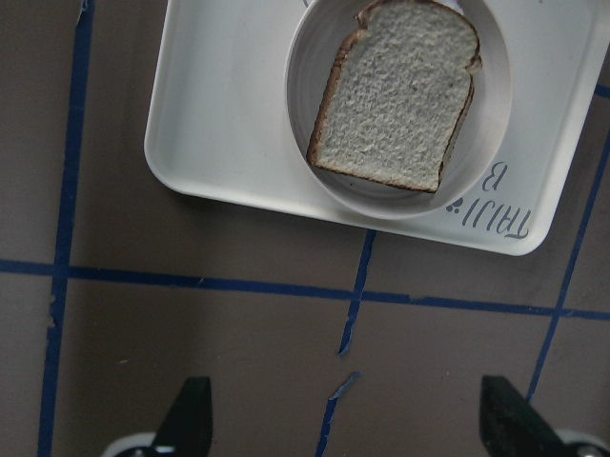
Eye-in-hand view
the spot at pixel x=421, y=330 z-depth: 42.9 cm.
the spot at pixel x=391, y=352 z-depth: 42.3 cm.
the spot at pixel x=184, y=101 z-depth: 31.8 cm.
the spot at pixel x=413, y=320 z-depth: 42.3 cm.
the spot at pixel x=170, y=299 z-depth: 35.0 cm.
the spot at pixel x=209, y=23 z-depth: 31.2 cm.
